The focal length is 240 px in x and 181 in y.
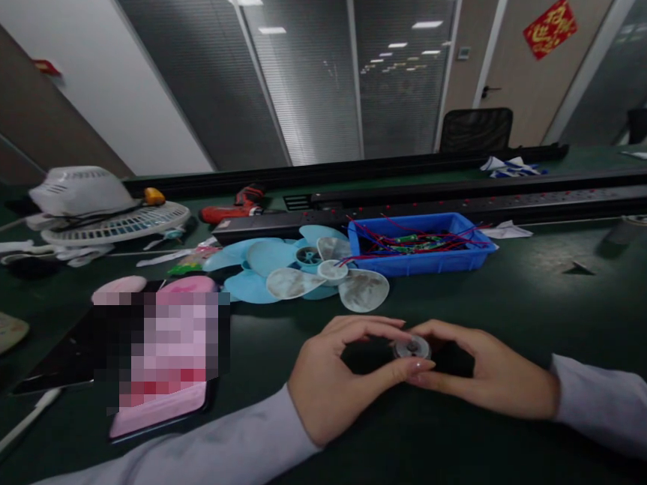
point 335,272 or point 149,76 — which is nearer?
point 335,272

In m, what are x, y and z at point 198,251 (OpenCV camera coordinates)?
(-0.224, 0.021, 0.482)

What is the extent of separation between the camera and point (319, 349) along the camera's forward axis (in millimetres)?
189

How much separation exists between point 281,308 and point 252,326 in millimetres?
41

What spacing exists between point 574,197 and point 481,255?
31.2 cm

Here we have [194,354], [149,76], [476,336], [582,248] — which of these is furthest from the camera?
[149,76]

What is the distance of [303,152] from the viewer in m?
2.748

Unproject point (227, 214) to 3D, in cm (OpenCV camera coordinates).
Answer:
(-19.4, -7.9, 53.3)

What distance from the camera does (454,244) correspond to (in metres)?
0.337

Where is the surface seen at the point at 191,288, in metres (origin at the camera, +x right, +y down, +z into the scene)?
(-0.179, 0.083, 0.371)

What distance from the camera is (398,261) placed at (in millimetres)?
315

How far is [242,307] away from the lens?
34.4cm

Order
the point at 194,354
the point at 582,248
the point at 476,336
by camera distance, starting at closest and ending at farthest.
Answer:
1. the point at 476,336
2. the point at 194,354
3. the point at 582,248

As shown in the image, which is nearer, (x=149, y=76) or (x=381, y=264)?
(x=381, y=264)

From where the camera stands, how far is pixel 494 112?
134.2 cm

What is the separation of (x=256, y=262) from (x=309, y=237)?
9.5 centimetres

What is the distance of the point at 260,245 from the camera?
38.5cm

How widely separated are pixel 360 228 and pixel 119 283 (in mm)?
366

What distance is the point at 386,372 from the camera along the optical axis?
7.08 inches

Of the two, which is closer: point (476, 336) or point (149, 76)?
point (476, 336)

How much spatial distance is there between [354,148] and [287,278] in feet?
9.013

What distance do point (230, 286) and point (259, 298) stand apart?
4.9 cm

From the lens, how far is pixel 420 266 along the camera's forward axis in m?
0.320
